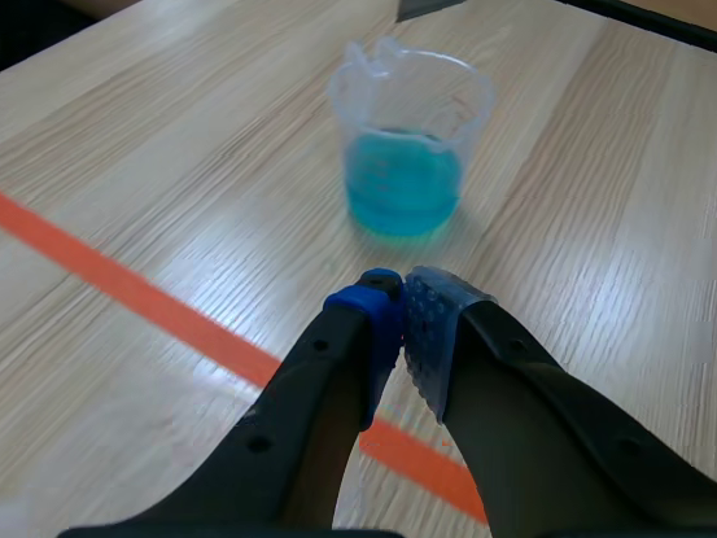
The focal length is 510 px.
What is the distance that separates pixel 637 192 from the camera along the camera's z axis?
1.241 ft

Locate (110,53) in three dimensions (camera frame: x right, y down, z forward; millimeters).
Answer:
(-210, -183, 432)

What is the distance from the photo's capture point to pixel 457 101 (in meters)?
0.316

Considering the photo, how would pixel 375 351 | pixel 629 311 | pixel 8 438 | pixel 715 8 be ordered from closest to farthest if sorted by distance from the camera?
pixel 375 351 → pixel 8 438 → pixel 629 311 → pixel 715 8

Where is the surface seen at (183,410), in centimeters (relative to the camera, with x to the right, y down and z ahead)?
(-8.8, 7.1, 25.5)

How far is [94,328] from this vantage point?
0.913 feet

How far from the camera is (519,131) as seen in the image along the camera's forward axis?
1.352ft

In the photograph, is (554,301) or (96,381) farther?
(554,301)

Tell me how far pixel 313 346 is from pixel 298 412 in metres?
0.020

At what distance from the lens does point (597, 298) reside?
31.6 centimetres

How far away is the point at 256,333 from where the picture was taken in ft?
0.932

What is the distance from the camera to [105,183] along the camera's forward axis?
34.3 cm

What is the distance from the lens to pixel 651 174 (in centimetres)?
39.2

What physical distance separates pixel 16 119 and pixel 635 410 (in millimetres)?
455

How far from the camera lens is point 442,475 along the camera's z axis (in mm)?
244

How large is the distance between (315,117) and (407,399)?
0.240 metres

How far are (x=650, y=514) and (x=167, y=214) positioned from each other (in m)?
0.323

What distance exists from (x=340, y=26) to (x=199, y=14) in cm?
13.4

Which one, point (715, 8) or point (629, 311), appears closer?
point (629, 311)

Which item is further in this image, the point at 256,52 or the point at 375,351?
the point at 256,52

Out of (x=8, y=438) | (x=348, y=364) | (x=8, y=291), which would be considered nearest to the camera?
(x=348, y=364)

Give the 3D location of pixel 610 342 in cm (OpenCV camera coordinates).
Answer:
(14.8, 4.4, 29.7)

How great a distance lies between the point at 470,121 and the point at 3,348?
278mm
